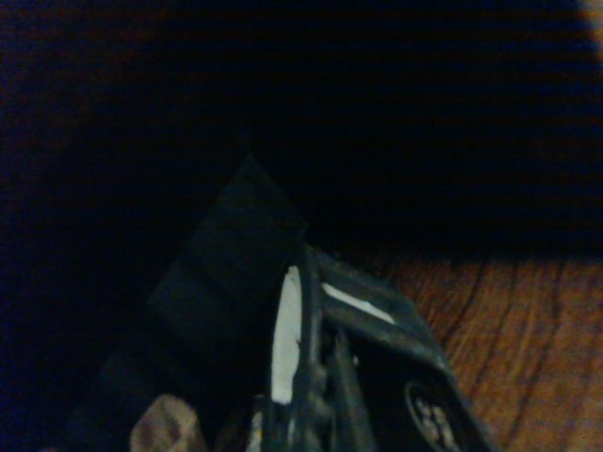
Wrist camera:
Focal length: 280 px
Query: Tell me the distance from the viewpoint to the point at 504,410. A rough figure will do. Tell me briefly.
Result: The z-distance from the camera to the point at 504,410 is 0.07 meters.
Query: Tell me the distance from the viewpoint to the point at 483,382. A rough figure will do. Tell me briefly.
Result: The z-distance from the camera to the point at 483,382 is 0.08 meters.
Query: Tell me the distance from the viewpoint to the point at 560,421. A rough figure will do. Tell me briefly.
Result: The z-distance from the camera to the point at 560,421 is 0.06 meters.
